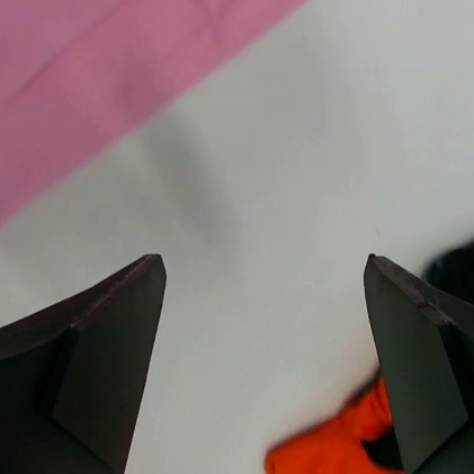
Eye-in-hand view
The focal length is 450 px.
1. How far is the pink cloth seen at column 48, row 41 from where the picture was taken in centimeters? Round it.
20 cm
2. Left or right: where is the pink cloth relative to the jaws?
Left
